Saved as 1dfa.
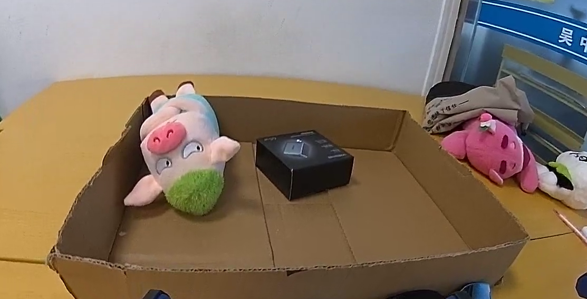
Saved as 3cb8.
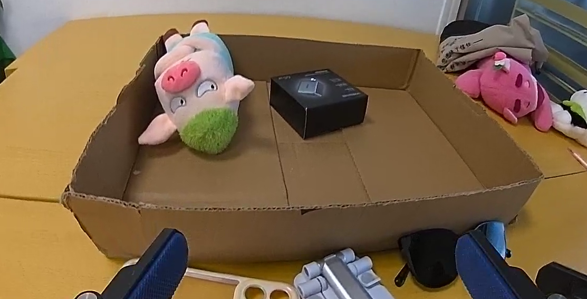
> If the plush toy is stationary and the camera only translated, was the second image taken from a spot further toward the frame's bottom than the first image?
Yes.
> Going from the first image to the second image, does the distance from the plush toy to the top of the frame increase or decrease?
Decrease.
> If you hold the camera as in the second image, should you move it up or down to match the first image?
Up.
